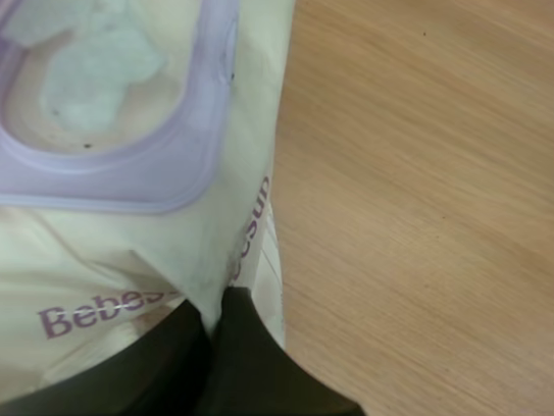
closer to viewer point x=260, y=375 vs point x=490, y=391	point x=260, y=375
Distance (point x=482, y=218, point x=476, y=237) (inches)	0.5
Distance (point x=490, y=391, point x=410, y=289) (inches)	2.0
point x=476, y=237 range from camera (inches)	8.0
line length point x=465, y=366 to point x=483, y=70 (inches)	7.8
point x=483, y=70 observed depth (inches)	10.6
